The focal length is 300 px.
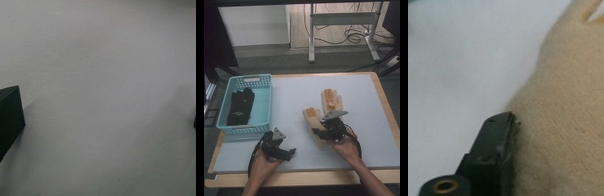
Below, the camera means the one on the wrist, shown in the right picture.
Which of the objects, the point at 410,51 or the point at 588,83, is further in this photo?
the point at 410,51

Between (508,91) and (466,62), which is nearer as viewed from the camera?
(508,91)

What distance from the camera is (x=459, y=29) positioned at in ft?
0.75

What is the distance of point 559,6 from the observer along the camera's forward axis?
0.23 metres

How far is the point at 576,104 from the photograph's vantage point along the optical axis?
0.09 m

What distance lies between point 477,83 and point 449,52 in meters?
0.04

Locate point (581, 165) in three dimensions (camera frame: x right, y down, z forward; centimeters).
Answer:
(2.1, 1.8, 7.9)

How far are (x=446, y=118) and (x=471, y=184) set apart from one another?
116 mm

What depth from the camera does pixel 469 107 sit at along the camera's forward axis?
0.608 feet

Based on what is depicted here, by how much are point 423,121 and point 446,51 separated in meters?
0.06

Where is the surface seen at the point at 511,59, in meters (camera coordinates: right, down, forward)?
(0.004, -0.025, 0.203)

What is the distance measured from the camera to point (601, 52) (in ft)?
0.32

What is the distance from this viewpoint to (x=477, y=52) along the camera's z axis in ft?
0.69

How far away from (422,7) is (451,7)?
0.078ft

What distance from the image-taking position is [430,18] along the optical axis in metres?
0.24

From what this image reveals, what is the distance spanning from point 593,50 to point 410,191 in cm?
12.0

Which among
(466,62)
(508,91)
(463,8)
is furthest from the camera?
(463,8)

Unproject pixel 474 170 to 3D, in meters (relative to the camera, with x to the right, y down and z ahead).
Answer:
(-0.007, 0.017, 0.072)

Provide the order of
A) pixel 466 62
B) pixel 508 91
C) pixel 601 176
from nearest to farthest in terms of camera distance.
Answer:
pixel 601 176 < pixel 508 91 < pixel 466 62

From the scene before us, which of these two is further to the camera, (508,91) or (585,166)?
(508,91)

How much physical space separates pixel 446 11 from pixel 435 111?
0.09 meters

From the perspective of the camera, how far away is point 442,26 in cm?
23.3

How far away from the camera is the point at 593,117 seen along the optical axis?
0.279ft
